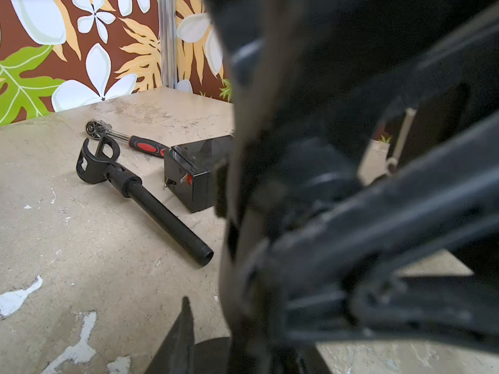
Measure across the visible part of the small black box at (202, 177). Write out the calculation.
Physical span ~ 8.1 cm
Edge pixels: (195, 141), (208, 206)
Apparent span = sqrt((208 - 195)**2 + (206 - 141)**2) = 66 px
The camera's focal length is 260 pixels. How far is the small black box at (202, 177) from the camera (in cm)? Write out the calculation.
Distance from the camera = focal length * physical span / apparent span = 260 * 8.1 / 66 = 31.9 cm
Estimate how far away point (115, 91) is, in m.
0.645
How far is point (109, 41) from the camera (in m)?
0.595
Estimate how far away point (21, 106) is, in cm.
47.4
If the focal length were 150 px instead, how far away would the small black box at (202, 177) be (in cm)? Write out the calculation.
Distance from the camera = focal length * physical span / apparent span = 150 * 8.1 / 66 = 18.4 cm
